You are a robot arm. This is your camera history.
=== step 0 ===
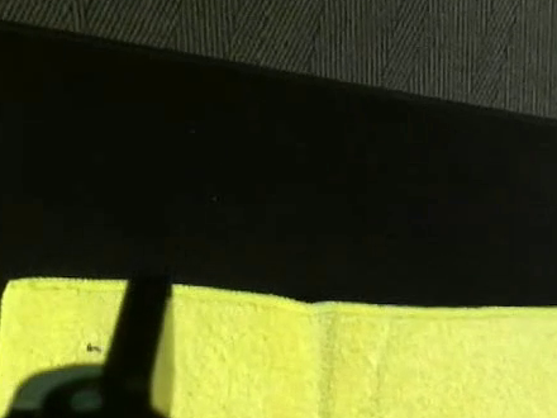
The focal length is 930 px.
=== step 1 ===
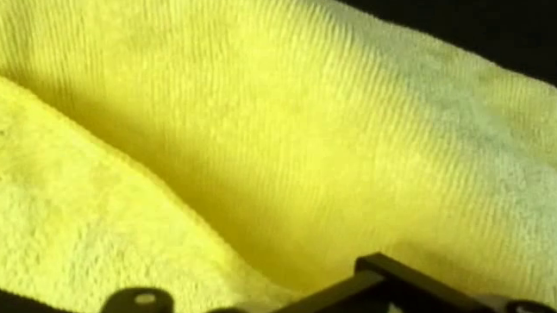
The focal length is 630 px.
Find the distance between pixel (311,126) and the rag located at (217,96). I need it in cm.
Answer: 2.9
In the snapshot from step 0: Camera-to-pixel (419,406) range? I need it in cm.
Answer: 54.7
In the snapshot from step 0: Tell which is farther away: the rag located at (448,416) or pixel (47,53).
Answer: rag located at (448,416)
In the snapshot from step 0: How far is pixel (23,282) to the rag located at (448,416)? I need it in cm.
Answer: 26.3
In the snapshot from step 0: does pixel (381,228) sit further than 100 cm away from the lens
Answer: No
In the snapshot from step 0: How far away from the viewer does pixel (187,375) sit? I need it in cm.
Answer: 49.0
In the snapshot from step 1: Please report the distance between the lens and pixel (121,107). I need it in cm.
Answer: 18.7
